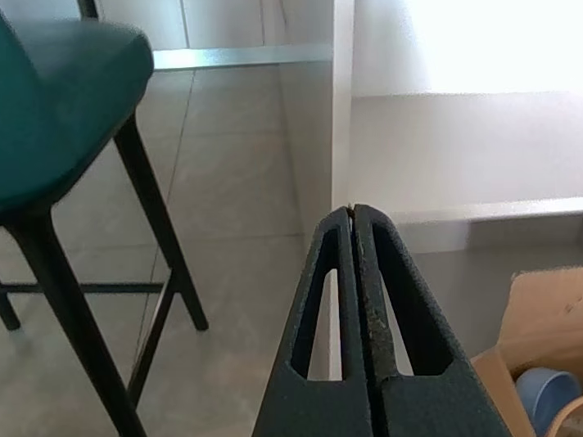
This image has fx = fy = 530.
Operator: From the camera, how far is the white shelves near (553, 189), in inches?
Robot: 24.9in
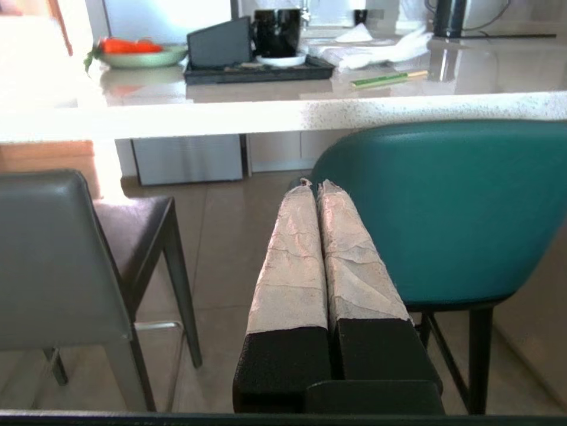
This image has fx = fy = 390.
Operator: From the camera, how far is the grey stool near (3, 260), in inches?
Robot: 18.6in
